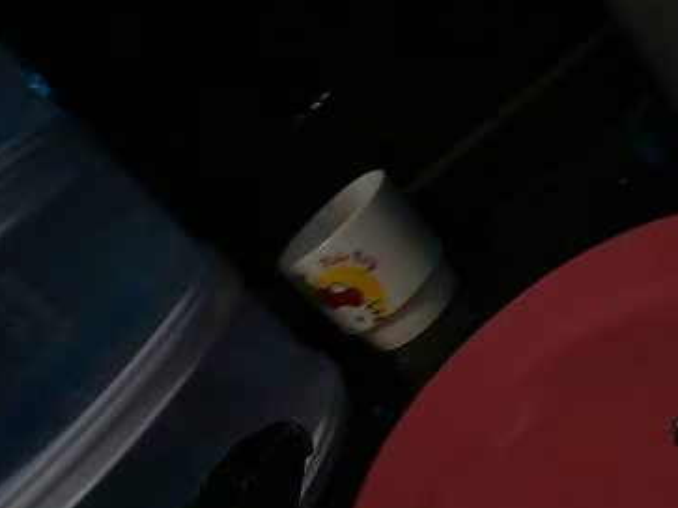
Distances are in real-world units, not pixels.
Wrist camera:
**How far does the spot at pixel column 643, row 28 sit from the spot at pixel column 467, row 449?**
21.1 cm.

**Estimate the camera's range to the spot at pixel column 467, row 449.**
32.1 cm.

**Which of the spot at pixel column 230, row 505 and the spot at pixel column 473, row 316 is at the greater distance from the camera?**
The spot at pixel column 473, row 316.

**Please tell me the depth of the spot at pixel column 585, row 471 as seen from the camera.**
25.8 cm.

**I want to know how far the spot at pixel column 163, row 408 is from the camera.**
37.3 cm.

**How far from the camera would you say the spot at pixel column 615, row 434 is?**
26.1 cm.

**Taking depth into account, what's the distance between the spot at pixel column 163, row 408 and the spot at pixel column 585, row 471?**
20.5 cm.

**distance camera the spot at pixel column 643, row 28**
35.2 cm.

